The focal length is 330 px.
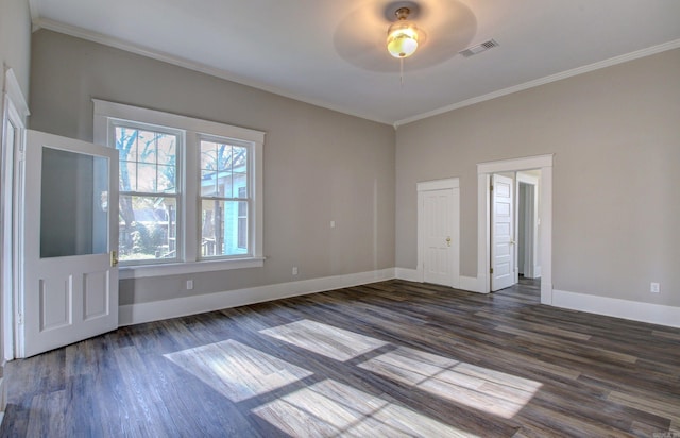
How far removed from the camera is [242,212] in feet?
16.1

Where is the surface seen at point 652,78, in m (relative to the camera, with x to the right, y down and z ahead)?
(3.81, -1.72, 3.99)

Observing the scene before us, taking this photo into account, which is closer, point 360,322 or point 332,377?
point 332,377

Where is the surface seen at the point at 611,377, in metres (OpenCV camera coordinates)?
(2.19, 1.28, 2.64)

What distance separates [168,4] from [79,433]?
356 cm

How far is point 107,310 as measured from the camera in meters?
3.60

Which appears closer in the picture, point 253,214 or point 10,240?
point 10,240

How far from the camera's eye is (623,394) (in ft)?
7.84

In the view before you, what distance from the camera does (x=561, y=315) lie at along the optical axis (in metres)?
4.33

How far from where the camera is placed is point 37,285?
3047 millimetres

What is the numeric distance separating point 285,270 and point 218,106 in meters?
2.64

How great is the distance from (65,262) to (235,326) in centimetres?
182

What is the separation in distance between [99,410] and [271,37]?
375 cm

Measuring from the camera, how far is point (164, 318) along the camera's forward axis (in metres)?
4.10

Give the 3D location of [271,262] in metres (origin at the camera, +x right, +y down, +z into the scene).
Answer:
(-1.07, 0.67, 5.12)

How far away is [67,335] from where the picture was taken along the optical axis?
323 cm

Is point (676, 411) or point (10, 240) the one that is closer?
point (676, 411)

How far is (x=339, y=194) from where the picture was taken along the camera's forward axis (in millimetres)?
6051

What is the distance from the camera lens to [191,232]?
4.36 meters

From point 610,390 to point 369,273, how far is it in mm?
4314

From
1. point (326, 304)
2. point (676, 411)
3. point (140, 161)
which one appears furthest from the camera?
point (326, 304)

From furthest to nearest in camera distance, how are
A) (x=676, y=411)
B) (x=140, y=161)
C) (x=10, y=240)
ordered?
(x=140, y=161)
(x=10, y=240)
(x=676, y=411)

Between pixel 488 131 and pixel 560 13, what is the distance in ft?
7.67
